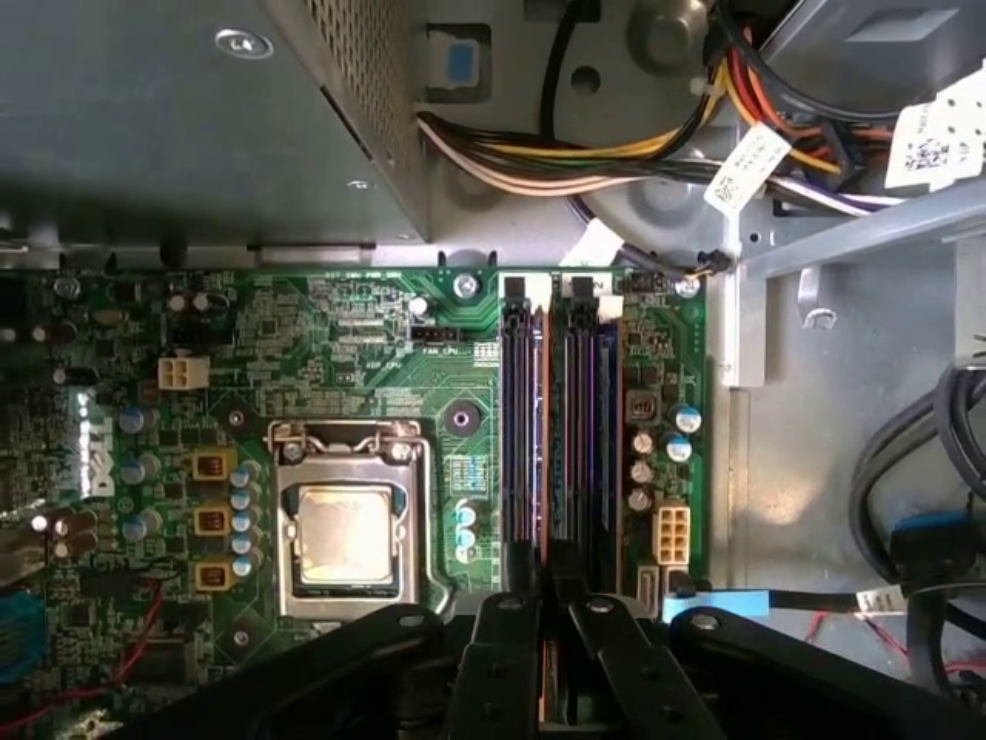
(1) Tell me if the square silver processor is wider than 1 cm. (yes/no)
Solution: Yes.
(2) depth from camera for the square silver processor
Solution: ~19.9 cm.
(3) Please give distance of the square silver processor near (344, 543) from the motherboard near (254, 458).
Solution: ~4.1 cm.
